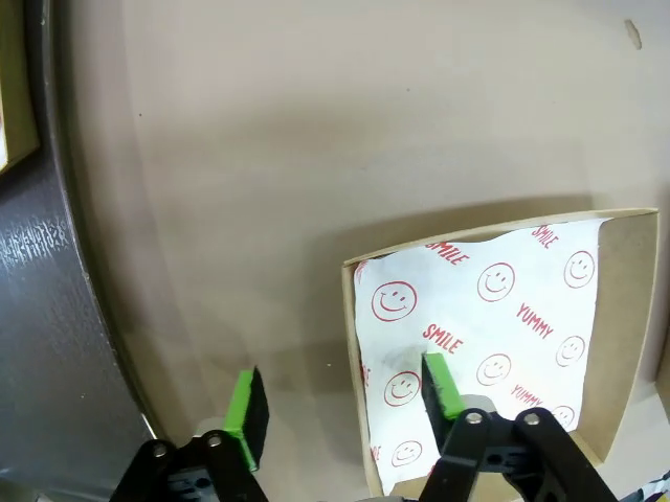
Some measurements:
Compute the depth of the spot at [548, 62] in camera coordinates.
12.6 cm.

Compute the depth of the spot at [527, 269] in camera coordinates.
15.0 cm.

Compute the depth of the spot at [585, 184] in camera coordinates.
14.0 cm.

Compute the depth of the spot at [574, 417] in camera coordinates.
17.6 cm.

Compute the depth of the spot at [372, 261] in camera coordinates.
14.6 cm.

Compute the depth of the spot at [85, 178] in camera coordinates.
13.5 cm.

